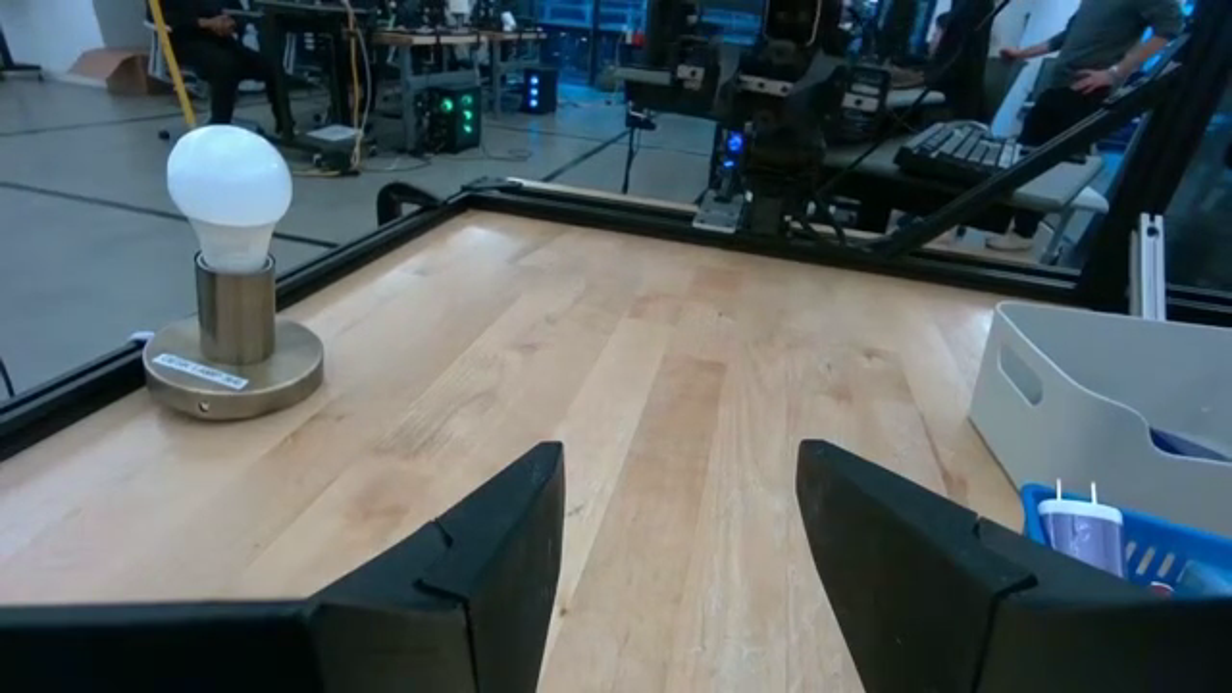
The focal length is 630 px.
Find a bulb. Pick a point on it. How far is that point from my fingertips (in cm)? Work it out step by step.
Where the fingertips would meet: at (678, 462), depth ≈ 11.0 cm
Bulb: at (228, 174), depth ≈ 32.1 cm
Ahead = object depth - fingertip depth = 32.1 - 11.0 = 21.1 cm
Right of the fingertips ≈ -21.5 cm
Down from the fingertips ≈ -11.2 cm
Distance = √(ahead² + right² + down²) = √(21.1² + (-21.5)² + (-11.2)²) = 32.1 cm
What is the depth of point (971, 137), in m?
1.03
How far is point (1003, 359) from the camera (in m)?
0.40
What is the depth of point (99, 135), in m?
4.26
